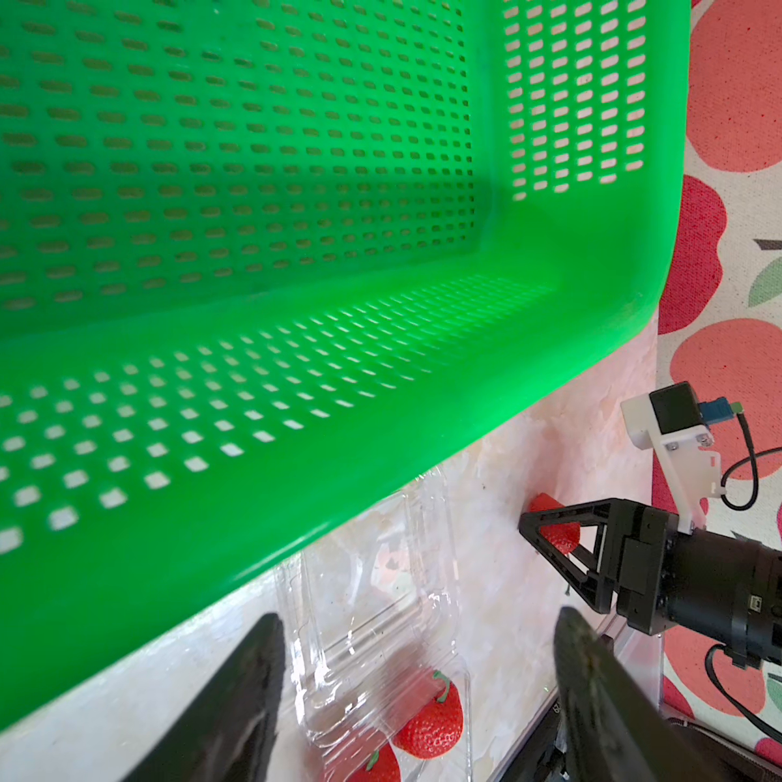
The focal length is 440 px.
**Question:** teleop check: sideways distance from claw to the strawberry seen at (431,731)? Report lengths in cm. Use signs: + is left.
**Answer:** -1

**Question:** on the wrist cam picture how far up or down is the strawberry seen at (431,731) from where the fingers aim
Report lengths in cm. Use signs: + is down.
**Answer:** 17

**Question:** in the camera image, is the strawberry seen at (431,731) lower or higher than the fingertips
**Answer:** lower

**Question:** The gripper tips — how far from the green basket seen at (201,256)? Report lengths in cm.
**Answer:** 13

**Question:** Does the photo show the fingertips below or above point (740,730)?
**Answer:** above

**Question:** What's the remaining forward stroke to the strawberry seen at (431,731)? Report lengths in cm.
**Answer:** 7

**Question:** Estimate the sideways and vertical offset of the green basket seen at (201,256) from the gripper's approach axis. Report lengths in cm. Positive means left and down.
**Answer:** 8, -6

